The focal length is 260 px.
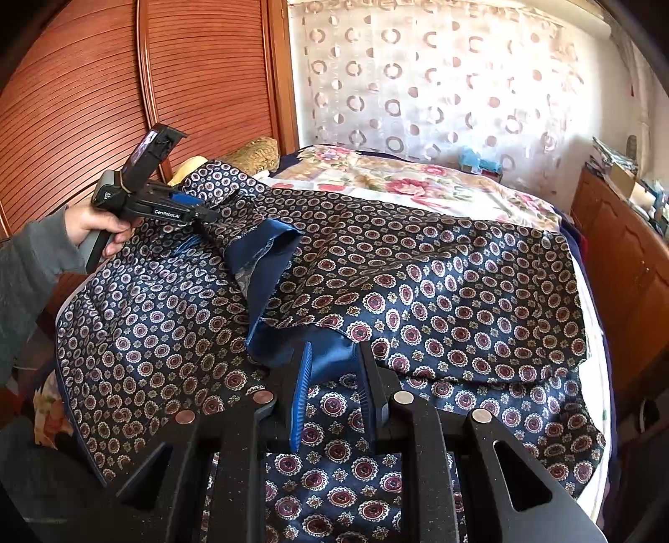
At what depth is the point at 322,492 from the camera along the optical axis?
10.9cm

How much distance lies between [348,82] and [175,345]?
232.5cm

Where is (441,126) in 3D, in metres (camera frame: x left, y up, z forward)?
(-0.852, 1.239, 1.622)

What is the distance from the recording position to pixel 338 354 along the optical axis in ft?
0.481

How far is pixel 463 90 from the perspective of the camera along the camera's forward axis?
4.387 ft

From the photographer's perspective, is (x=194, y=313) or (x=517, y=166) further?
(x=517, y=166)

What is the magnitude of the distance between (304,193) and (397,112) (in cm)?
192.5

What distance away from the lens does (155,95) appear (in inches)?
23.69

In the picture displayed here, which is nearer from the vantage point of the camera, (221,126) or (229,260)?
(229,260)

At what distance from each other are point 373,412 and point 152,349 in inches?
8.29

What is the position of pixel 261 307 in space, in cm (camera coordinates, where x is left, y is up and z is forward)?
(5.3, -1.7, 19.5)

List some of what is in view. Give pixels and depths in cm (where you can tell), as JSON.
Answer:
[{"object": "garment", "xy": [330, 355], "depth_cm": 14.6}, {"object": "wooden slatted wardrobe", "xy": [104, 92]}, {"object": "curtain", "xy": [439, 75], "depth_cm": 134.2}, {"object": "wooden cabinet", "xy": [618, 233]}]

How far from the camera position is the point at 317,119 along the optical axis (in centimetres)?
206.7

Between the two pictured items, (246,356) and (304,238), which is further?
(304,238)

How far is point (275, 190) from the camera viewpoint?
15.28 inches

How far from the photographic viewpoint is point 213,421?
0.215 ft

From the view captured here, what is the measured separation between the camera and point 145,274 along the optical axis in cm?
27.1

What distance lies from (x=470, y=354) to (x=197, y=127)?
3.924ft
